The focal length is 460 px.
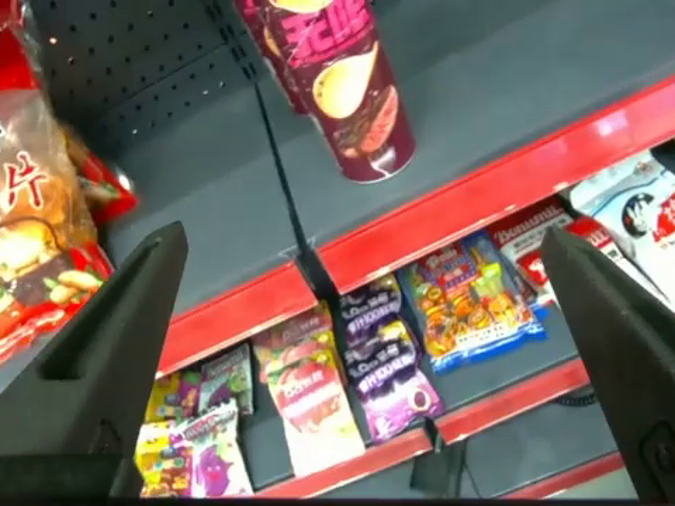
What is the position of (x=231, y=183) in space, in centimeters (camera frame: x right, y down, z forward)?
(-9.9, -6.5, 43.0)

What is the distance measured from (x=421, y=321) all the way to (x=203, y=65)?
1.495 ft

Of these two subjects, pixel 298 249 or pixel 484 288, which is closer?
pixel 298 249

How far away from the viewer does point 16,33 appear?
0.417 metres

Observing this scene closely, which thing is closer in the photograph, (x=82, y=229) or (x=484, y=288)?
(x=82, y=229)

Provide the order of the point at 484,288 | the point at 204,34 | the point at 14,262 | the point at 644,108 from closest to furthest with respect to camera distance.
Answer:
the point at 644,108, the point at 14,262, the point at 204,34, the point at 484,288

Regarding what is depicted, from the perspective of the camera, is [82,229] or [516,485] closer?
[82,229]

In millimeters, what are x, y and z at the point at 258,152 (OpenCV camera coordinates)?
(-76, -97, 443)

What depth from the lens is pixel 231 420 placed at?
75.2cm

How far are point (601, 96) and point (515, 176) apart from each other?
0.078 m

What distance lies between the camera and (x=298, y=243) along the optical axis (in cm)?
34.6

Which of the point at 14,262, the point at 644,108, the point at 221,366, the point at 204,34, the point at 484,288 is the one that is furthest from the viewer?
the point at 221,366

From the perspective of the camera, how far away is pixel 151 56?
0.504 metres

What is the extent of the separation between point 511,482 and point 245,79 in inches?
35.59

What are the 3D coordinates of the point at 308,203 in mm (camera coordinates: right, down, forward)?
(-23, -39, 365)

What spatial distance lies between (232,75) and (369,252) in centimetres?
31.8

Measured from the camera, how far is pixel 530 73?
358 mm

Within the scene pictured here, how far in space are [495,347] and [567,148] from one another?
392mm

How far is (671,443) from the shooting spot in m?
0.082

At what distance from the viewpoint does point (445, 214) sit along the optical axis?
326 mm

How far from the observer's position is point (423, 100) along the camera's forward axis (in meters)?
0.390

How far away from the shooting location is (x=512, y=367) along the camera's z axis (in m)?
0.636

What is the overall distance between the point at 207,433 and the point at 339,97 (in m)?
0.652
